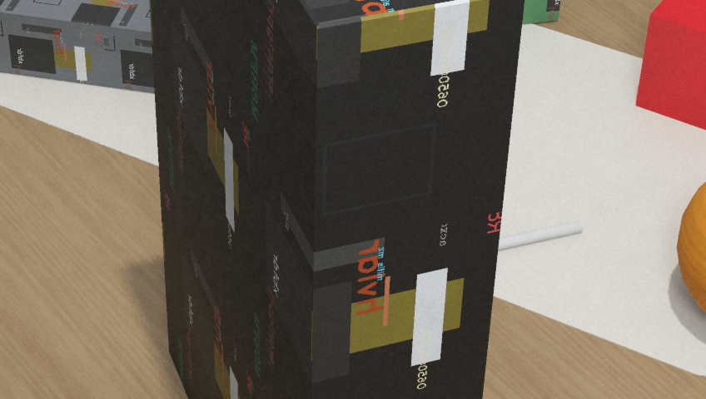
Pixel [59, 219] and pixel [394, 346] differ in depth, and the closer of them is pixel [394, 346].
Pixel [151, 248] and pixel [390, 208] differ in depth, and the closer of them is pixel [390, 208].
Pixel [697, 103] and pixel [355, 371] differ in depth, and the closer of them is pixel [355, 371].
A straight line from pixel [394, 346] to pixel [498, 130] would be 8.0 centimetres long.
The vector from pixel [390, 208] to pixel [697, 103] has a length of 43.3 centimetres.
